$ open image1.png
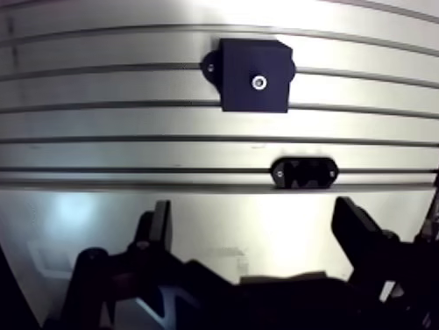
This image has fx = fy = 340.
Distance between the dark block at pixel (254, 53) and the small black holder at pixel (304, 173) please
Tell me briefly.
Just about 205 mm.
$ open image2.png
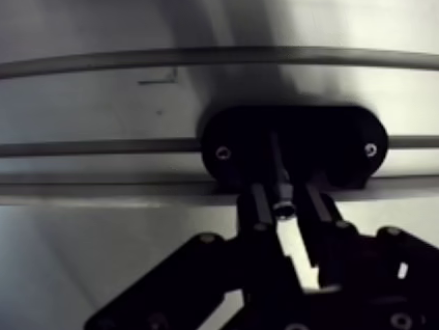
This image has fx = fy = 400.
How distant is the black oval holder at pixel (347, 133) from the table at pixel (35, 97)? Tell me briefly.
roughly 170 mm
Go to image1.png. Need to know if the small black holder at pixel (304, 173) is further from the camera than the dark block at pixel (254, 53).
yes
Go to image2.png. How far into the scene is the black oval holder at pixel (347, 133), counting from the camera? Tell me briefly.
It's roughly 204 mm from the lens.
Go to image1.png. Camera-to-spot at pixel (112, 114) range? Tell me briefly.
I'd estimate 434 mm.
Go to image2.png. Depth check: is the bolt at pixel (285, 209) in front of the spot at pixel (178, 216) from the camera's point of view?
yes
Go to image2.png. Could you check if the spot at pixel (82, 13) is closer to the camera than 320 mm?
yes
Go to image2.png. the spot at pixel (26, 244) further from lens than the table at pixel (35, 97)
yes
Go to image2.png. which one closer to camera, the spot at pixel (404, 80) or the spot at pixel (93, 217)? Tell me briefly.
The spot at pixel (404, 80) is in front.
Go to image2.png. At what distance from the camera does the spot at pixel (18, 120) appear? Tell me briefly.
206 mm or so.
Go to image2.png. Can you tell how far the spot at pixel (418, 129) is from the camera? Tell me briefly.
I'd say 213 mm.
